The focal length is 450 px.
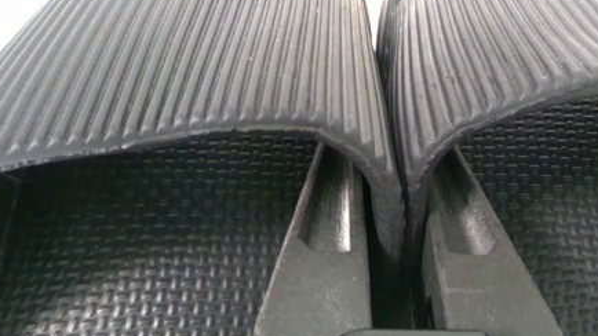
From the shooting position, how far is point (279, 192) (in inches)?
4.14

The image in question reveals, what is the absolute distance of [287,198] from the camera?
10.4cm

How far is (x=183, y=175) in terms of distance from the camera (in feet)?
0.351

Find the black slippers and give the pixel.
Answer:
(229, 43)

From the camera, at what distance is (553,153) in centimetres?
11.0

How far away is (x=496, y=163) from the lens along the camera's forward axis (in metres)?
0.108
